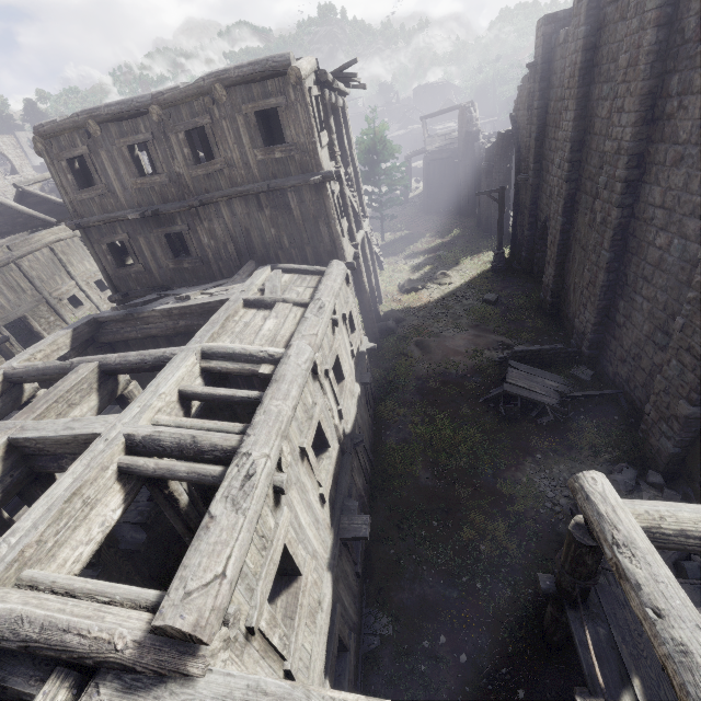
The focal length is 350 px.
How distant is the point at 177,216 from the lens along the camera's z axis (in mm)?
12047

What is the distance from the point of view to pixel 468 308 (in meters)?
18.6

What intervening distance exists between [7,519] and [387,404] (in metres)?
10.3

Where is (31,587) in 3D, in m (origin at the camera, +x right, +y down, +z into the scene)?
(-3.16, 2.35, 3.47)

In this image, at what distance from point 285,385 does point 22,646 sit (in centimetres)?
364

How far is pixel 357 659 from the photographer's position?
269 inches

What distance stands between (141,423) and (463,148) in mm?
32313

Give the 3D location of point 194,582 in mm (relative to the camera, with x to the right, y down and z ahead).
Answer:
(-1386, 2058, 3113)

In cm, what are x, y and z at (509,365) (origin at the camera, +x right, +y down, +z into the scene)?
(575, 53, 1266)

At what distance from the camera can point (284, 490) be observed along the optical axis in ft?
14.7

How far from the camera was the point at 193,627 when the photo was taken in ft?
9.49

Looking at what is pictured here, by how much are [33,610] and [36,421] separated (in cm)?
350

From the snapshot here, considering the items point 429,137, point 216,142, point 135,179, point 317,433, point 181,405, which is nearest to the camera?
point 181,405

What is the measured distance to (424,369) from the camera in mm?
14742

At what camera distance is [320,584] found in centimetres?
557

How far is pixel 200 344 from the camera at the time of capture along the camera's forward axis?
6.86 m

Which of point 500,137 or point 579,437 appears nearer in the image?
point 579,437

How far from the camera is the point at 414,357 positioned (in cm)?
1552

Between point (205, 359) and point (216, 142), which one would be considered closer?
point (205, 359)

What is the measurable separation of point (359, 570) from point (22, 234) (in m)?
28.1

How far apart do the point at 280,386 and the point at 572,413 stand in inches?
411

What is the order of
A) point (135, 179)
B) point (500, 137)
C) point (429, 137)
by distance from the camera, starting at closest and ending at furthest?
point (135, 179)
point (500, 137)
point (429, 137)

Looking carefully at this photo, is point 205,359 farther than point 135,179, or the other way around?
point 135,179
